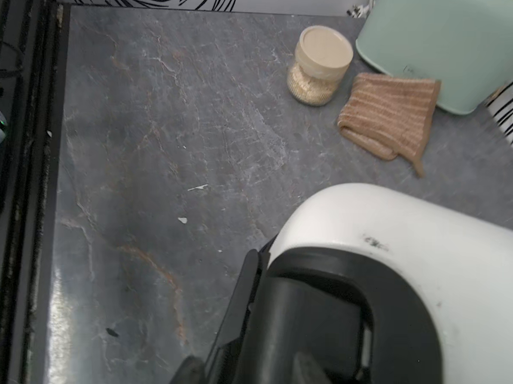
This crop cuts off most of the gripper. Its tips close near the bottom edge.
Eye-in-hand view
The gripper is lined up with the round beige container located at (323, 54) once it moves 3.9 inches to the right and 3.3 inches up.
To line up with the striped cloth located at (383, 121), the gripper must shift right.
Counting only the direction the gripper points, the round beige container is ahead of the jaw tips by 15.0 inches.
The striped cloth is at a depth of 17.3 inches.
